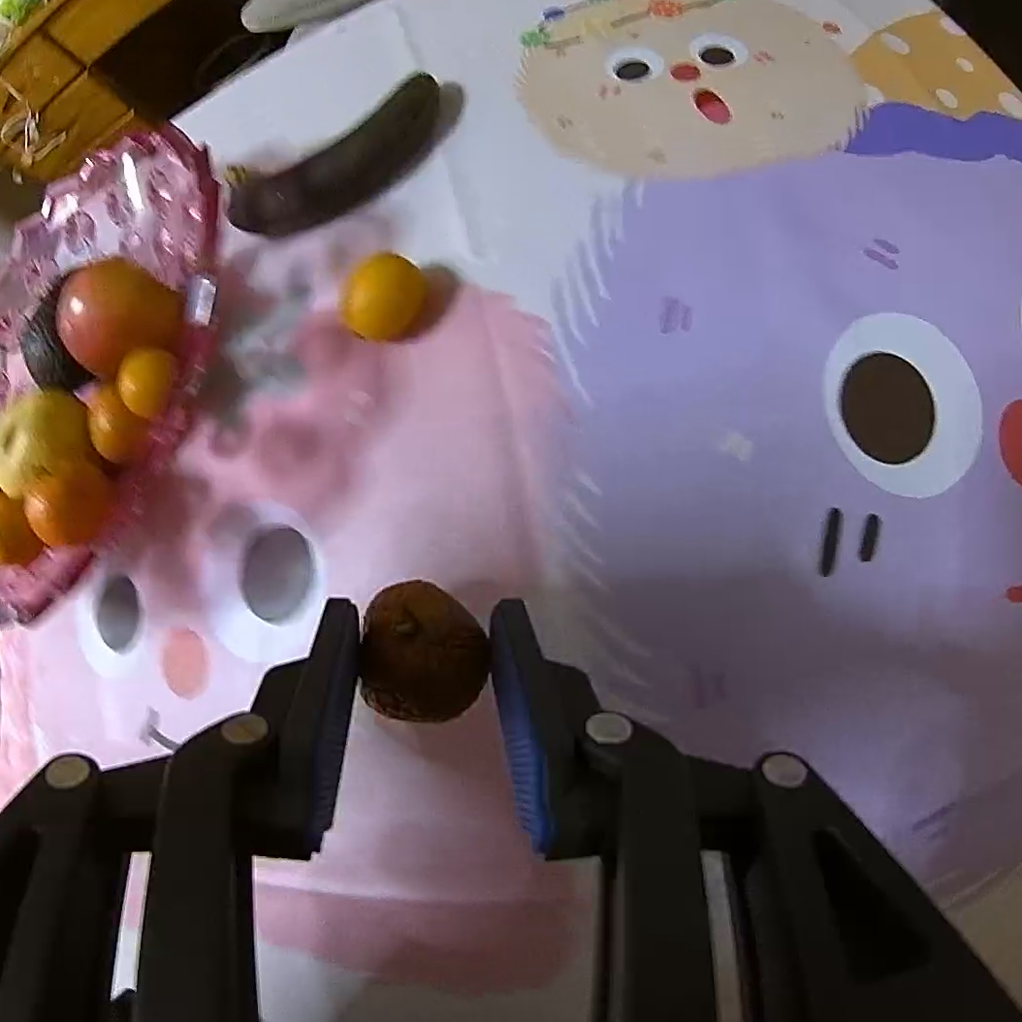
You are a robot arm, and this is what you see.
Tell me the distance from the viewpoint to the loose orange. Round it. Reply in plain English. It's about 9 in away.
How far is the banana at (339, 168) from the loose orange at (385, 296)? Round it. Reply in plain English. I'd say 3 in.
